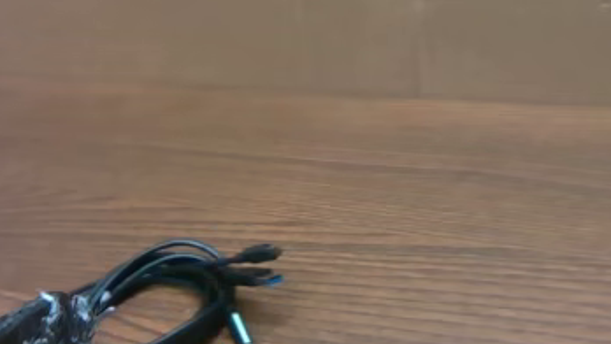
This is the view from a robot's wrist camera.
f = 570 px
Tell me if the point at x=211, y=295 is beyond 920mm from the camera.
no
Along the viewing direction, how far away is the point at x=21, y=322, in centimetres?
8.9cm
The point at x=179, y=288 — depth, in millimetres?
413mm
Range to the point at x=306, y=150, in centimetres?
56.6cm
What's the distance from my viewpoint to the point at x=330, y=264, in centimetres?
41.0cm
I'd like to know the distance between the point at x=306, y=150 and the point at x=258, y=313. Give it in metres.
0.219m
